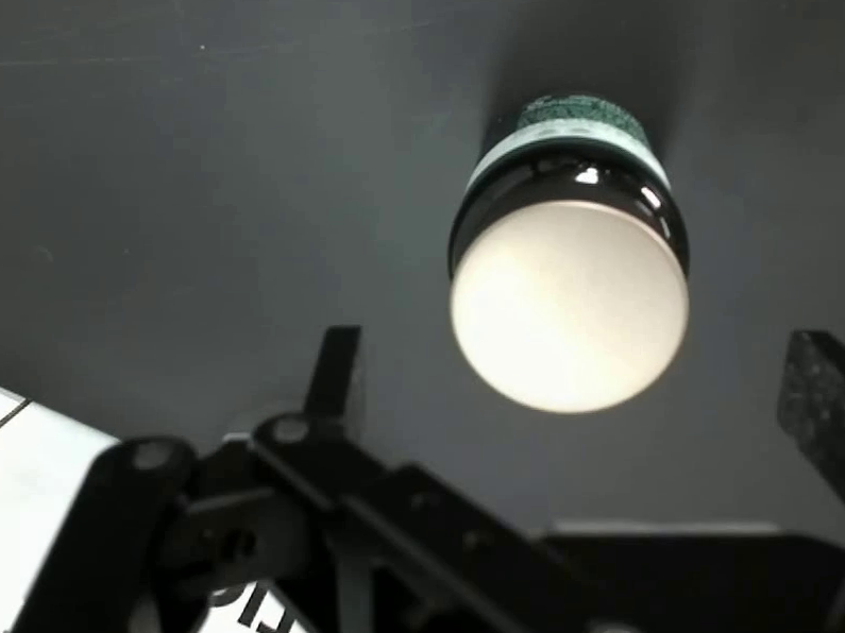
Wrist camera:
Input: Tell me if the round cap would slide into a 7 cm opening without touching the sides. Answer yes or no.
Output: Yes.
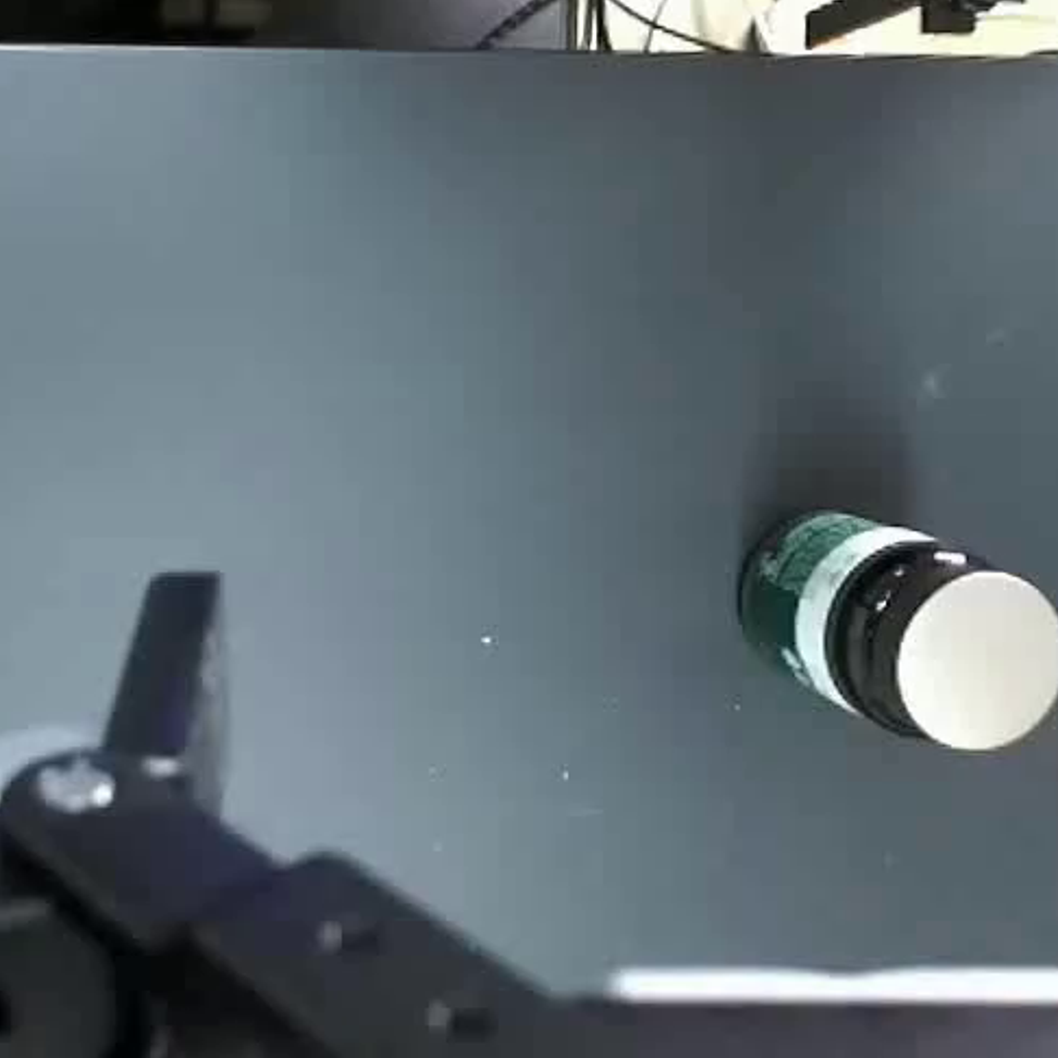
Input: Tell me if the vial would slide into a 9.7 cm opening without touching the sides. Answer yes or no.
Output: Yes.
